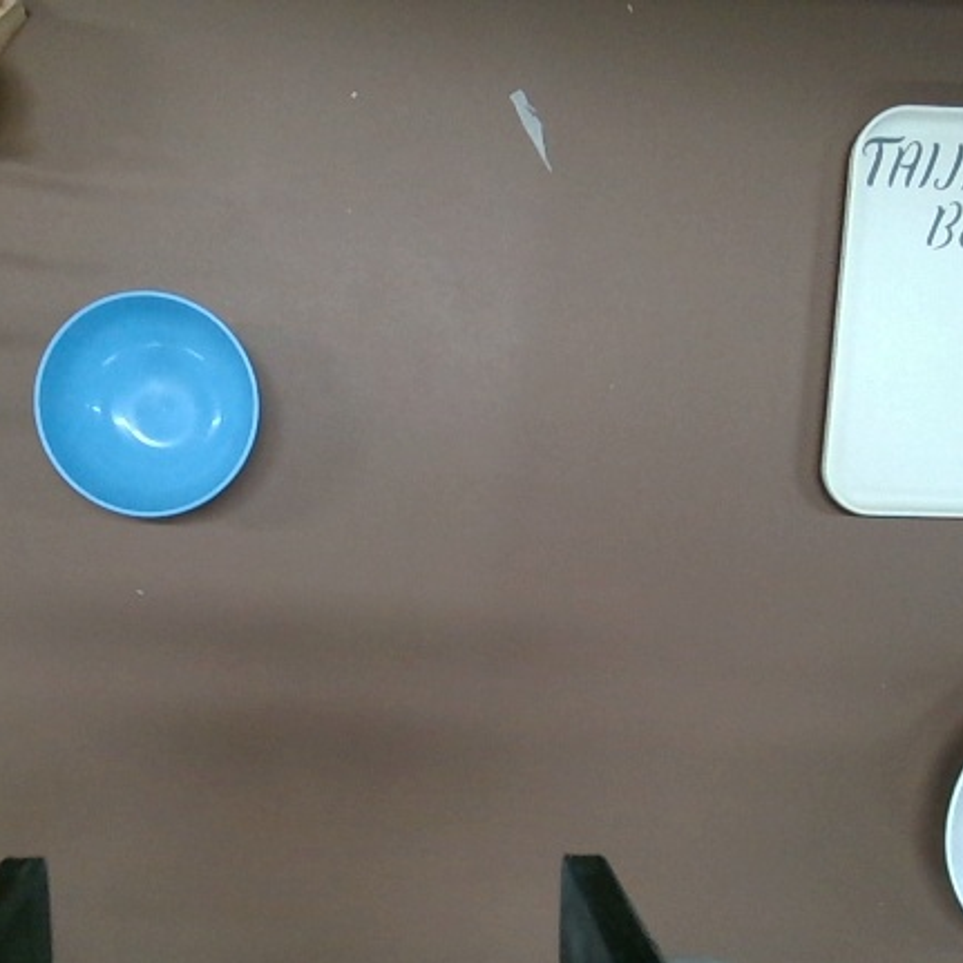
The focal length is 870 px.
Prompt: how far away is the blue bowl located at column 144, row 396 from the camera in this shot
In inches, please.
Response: 21.8 in

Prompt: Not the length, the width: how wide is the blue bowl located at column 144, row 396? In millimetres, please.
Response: 134 mm

